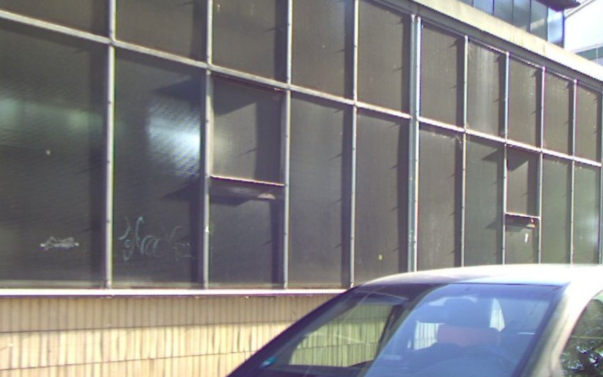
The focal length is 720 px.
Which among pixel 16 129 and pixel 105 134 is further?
pixel 105 134

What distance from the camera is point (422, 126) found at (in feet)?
28.8

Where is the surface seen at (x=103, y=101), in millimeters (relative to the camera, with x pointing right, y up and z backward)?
(-1591, 665, -5796)

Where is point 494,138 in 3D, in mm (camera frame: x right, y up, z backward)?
(2500, 595, -9788)

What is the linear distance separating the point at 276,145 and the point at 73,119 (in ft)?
7.06

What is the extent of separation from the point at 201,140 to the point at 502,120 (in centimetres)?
508

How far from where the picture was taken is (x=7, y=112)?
17.0ft

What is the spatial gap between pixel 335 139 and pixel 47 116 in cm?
318

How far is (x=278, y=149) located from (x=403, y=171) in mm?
1876

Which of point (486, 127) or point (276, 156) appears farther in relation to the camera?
point (486, 127)

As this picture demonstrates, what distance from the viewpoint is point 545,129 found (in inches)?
425

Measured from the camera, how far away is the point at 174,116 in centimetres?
624

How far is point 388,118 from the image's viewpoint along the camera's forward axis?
27.2ft

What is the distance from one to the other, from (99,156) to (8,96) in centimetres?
84

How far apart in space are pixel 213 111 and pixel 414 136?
9.57 feet

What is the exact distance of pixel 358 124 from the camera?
7908 millimetres

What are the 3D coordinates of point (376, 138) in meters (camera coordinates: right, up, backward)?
(0.81, 0.51, -8.08)

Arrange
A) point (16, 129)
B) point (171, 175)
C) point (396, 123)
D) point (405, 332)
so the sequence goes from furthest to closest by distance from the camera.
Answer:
point (396, 123)
point (171, 175)
point (16, 129)
point (405, 332)

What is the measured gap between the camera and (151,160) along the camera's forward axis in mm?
5999

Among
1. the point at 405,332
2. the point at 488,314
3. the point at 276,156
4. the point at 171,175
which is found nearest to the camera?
the point at 488,314

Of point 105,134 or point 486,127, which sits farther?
point 486,127

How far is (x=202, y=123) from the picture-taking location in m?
6.37

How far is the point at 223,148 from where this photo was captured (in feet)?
21.6
